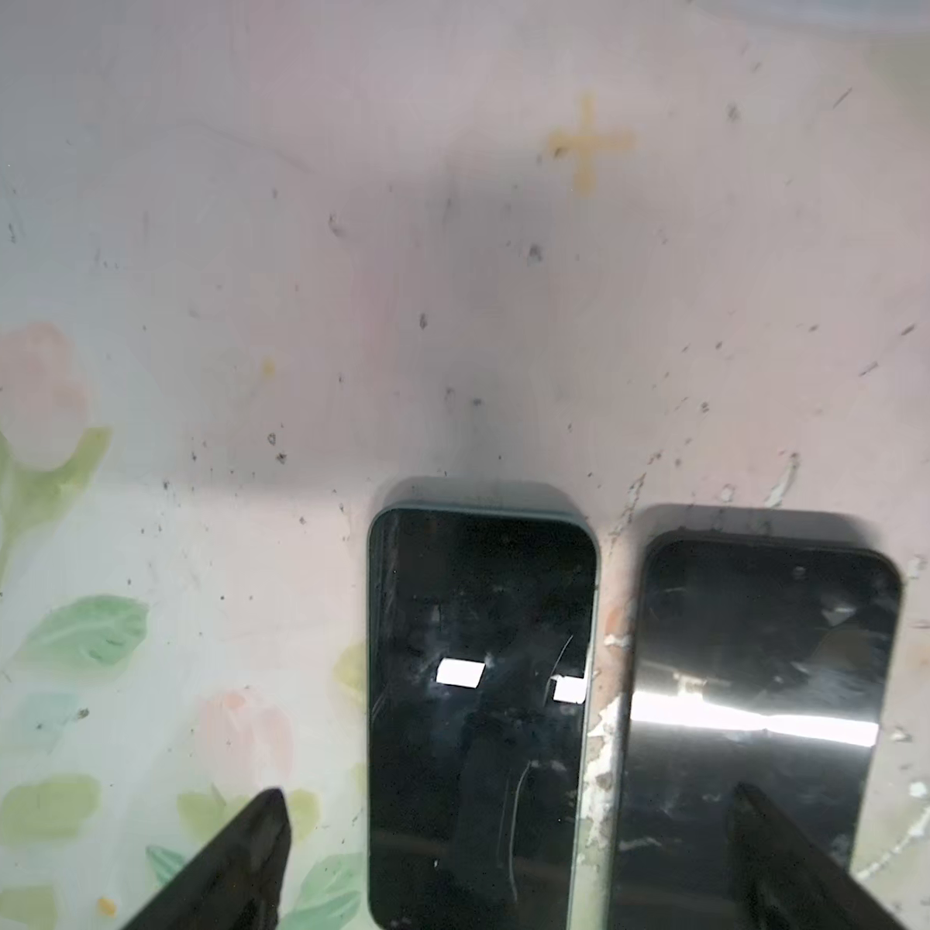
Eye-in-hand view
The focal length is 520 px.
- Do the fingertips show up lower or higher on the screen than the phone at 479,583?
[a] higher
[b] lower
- [b] lower
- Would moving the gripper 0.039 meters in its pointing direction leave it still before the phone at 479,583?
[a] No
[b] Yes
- [b] Yes
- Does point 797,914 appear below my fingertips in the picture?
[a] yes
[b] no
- [a] yes
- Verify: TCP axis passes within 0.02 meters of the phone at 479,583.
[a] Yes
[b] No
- [a] Yes
